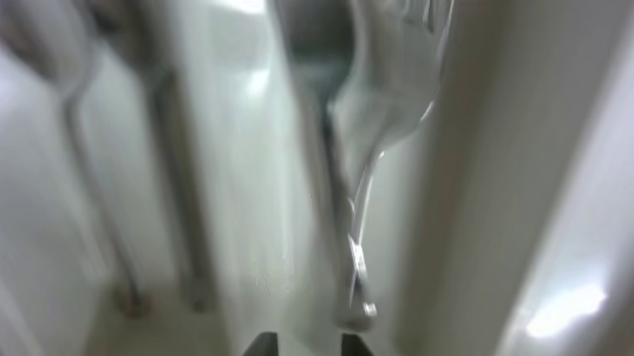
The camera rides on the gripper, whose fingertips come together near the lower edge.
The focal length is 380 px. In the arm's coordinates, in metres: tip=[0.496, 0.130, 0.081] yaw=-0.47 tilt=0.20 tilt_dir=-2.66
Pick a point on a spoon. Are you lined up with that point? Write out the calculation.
Spoon: pixel (7, 17)
Going straight down, the gripper lands at: (329, 179)
Offset right in the image ≈ -0.118 m
Offset up in the image ≈ 0.063 m
Image right, in the arm's axes = (cos(yaw), sin(yaw)) = (cos(-0.47), sin(-0.47)) = (0.892, -0.453)
Image up, in the arm's axes = (-sin(yaw), cos(yaw)) = (0.453, 0.892)
Move = offset right · image right + offset up · image up = -0.118 · (0.892, -0.453) + 0.063 · (0.453, 0.892) = (-0.077, 0.110) m
New position = tip + move = (0.496, 0.130) + (-0.077, 0.110) = (0.419, 0.240) m
Distance to move = √((-0.077)² + 0.110²) = 0.134 m
Lined up (within 0.02 m)? 0.134 ≥ 0.02, so no
